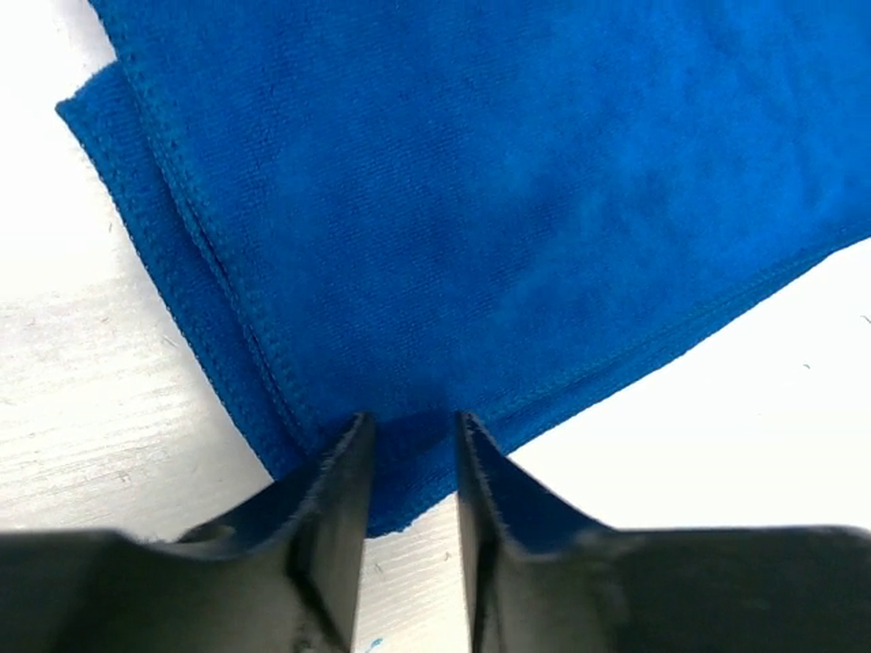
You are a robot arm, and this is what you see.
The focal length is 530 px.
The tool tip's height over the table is 20 mm.
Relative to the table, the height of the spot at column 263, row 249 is 15 mm.
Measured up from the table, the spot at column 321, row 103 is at 15 mm.
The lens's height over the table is 155 mm.
